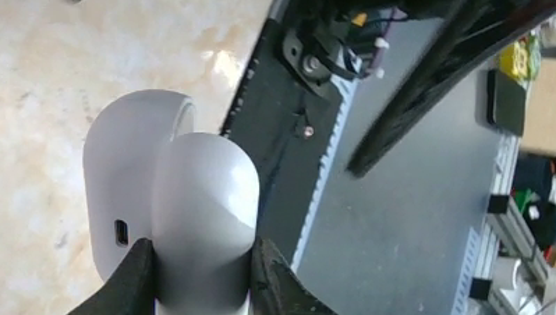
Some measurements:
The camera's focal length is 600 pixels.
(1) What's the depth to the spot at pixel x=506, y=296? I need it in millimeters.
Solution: 857 millimeters
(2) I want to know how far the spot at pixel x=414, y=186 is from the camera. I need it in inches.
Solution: 26.1 inches
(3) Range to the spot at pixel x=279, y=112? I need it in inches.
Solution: 18.3 inches
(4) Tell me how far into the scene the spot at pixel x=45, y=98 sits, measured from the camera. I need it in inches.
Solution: 11.9 inches
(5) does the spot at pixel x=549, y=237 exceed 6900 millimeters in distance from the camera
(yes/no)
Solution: no
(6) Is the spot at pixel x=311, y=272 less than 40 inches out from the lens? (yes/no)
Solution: yes
